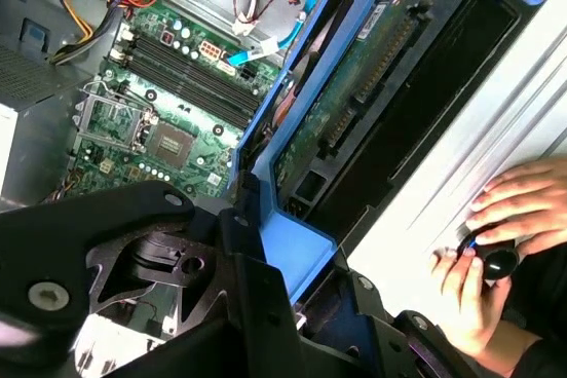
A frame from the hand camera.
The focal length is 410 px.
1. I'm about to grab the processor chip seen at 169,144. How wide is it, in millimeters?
Around 41 mm across.
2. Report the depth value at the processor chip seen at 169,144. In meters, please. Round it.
It's 0.43 m away.
